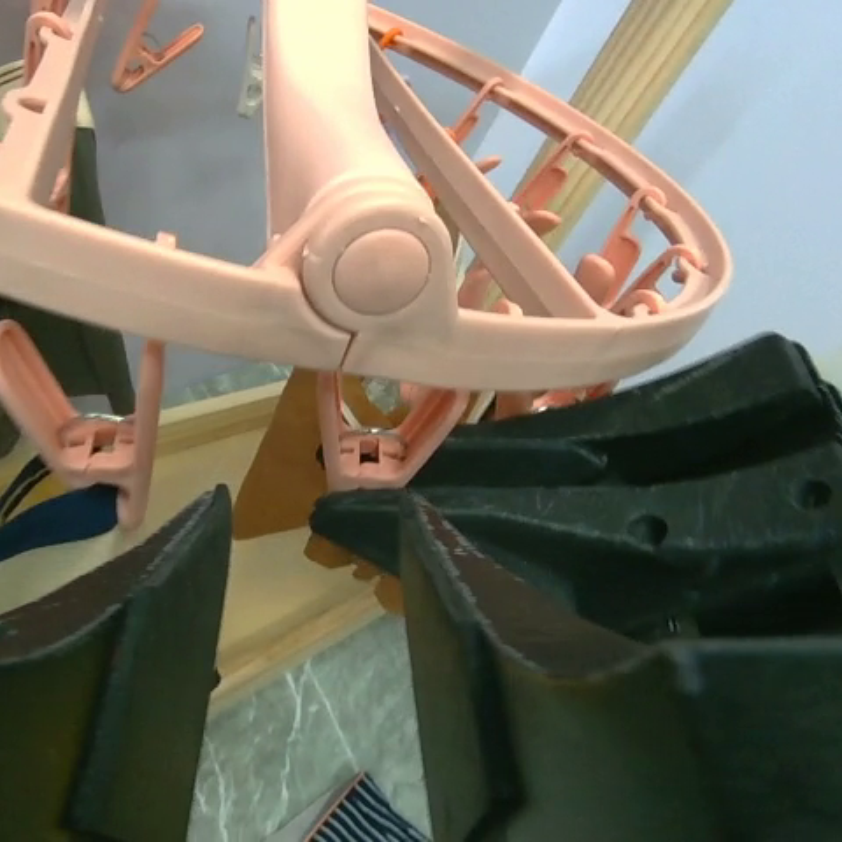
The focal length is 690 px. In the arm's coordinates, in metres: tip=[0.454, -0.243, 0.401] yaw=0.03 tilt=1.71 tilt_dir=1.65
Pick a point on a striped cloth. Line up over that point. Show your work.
Striped cloth: at (362, 816)
Spot straight below the gripper: (314, 507)
Gap right in the image ≈ 0.166 m
Gap up in the image ≈ 0.069 m, after correcting for the viewing angle (in raw pixels, the point is below the landing spot)
Image right, in the arm's axes = (cos(yaw), sin(yaw)) = (cos(0.03), sin(0.03)) = (1.000, 0.030)
Image up, in the arm's axes = (-sin(yaw), cos(yaw)) = (-0.030, 1.000)
Move = gap right × image right + gap up × image up = 0.166 × (1.000, 0.030) + 0.069 × (-0.030, 1.000) = (0.164, 0.074) m
Goal = tip + move = (0.454, -0.243) + (0.164, 0.074) = (0.618, -0.169) m
Length of the move = √(0.164² + 0.074²) = 0.180 m
Already lined up (within 0.02 m)? 0.180 ≥ 0.02, so no
